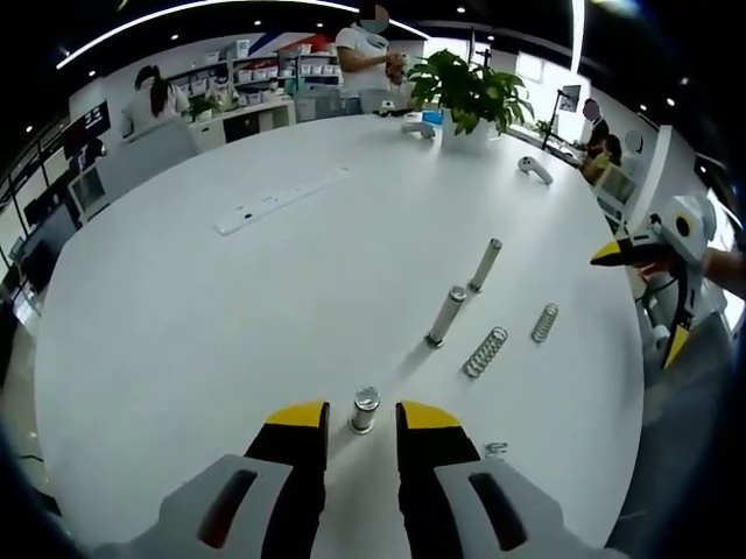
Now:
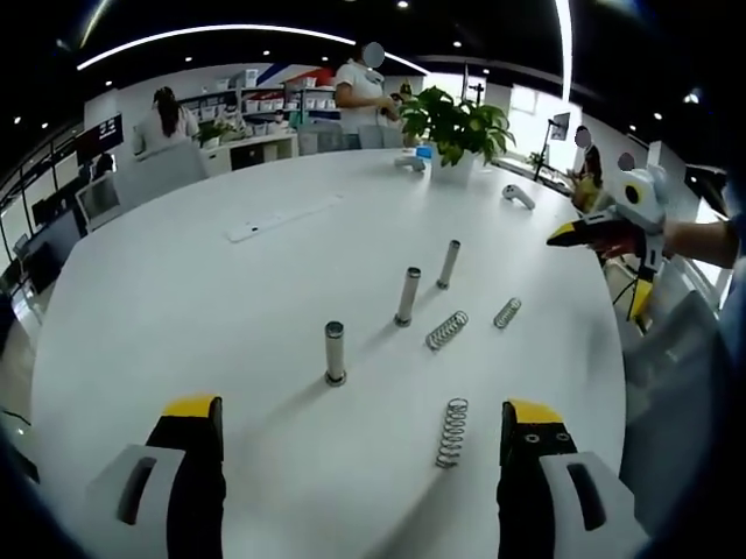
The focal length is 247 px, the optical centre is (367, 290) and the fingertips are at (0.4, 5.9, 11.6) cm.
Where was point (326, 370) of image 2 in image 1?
[351, 417]
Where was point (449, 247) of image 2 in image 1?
[487, 247]
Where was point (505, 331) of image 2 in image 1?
[543, 344]
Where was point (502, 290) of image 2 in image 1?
[536, 290]
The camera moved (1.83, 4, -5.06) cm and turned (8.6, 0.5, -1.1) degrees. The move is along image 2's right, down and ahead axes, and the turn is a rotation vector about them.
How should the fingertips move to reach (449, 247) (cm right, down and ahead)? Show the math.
In image 1: (487, 247)
Lens distortion: small
With the camera's turn undone = (487, 247) rotated by (-8.6, -0.5, 1.1) degrees = (483, 287)
Parallax in y = 287 - 247 = 40 px
Pixels from centre = 287 - 290 = -3 px
Depth = (focal length * move down - pixels from centre * move ahead) / parallax = (247 * 4 - (-3) * (-5.06)) / 40 = (988 - 15.18) / 40 = 972.82 / 40 = 24.3 cm
Right of the camera: about 8.5 cm
Down from the camera: about -4.4 cm
From the fingertips = (right, down, depth) - fingertips = (8.5, -4.4, 24.3) - (0.4, 5.9, 11.6) = (8.1, -10.3, 12.7) cm
Between the fingers? no
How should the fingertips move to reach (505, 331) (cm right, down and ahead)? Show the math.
In image 1: (543, 344)
Lens distortion: too large to triangulate
Depth by eye: about 23.2 cm
Right of the camera: about 14.8 cm
Down from the camera: about 4.4 cm
From the fingertips = (right, down, depth) - fingertips = (14.8, 4.4, 23.2) - (0.4, 5.9, 11.6) = (14.4, -1.5, 11.6) cm
Between the fingers? no
